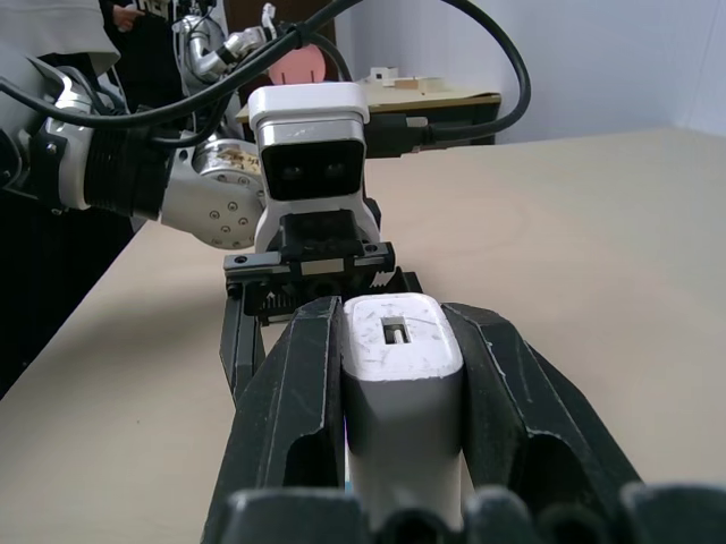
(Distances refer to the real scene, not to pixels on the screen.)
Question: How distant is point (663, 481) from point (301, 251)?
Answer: 171 millimetres.

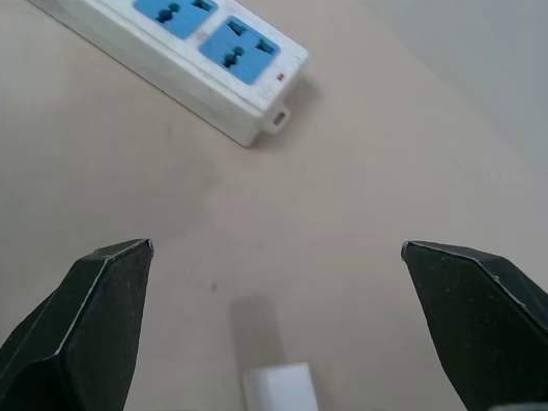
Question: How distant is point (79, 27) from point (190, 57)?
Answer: 71 millimetres.

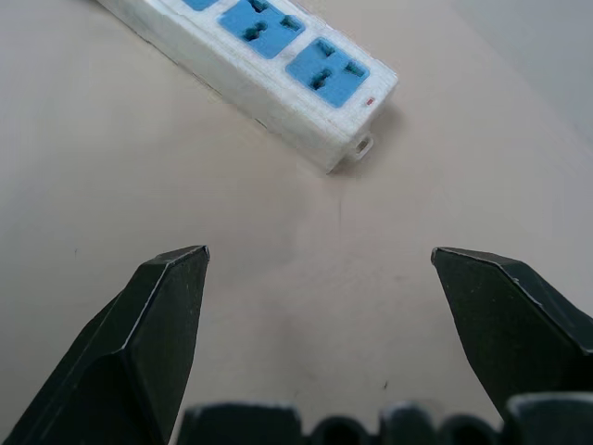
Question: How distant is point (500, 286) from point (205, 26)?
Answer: 180 millimetres.

